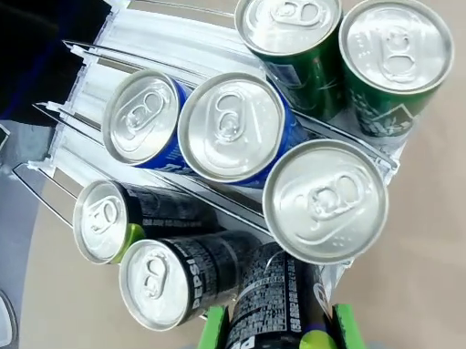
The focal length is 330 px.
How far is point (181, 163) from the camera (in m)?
0.174
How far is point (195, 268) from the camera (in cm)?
16.8
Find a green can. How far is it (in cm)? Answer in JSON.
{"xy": [395, 41], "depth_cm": 12.5}
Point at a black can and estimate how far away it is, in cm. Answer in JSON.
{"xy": [282, 330], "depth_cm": 11.3}
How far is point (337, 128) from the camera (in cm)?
25.5
